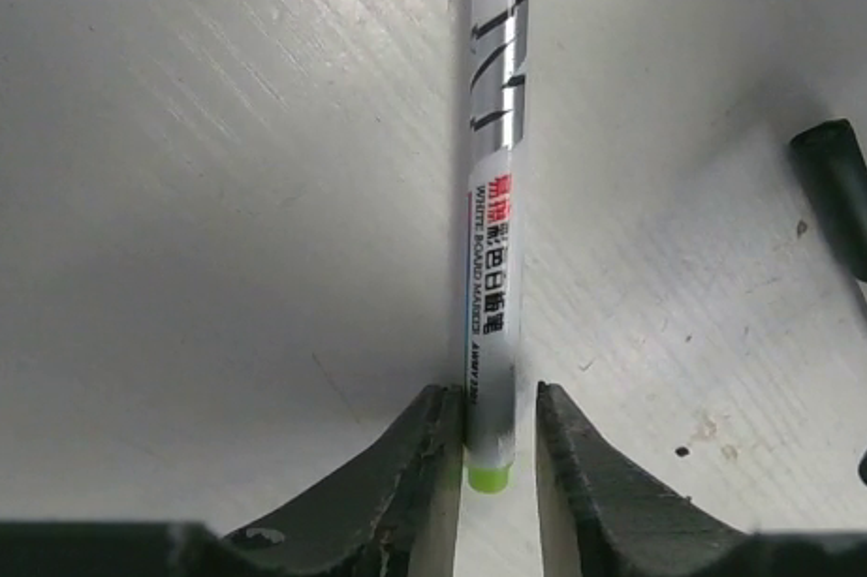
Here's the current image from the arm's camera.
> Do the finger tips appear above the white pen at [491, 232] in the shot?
No.
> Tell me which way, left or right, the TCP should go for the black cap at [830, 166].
Right.
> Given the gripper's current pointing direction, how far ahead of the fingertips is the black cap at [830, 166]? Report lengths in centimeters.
About 3.7 cm.
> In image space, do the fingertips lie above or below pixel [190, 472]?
Above.
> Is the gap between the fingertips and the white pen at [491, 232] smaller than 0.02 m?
No.
